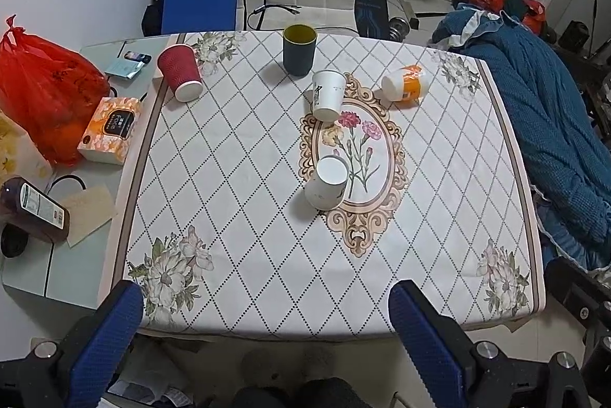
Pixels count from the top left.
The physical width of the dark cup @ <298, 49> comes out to 0.068 metres.
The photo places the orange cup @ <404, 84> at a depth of 0.607 metres.
